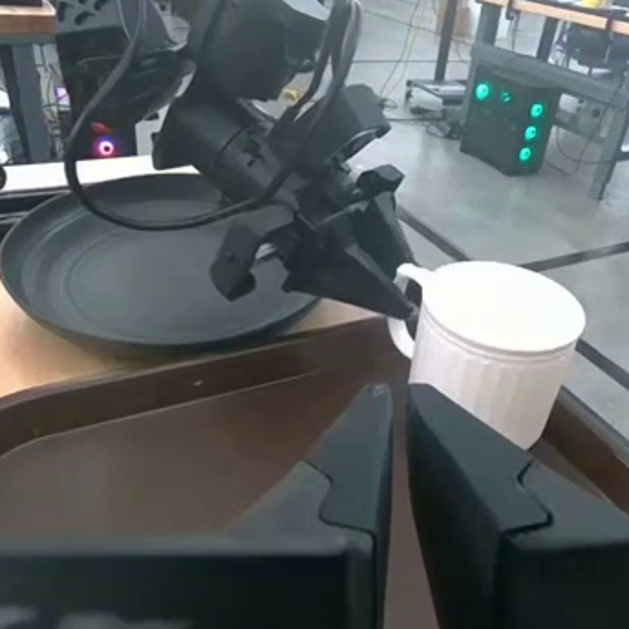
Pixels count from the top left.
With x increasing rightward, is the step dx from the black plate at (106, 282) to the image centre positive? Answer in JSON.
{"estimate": "yes"}
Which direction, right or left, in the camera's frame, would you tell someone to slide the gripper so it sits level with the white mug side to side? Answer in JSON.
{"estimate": "right"}
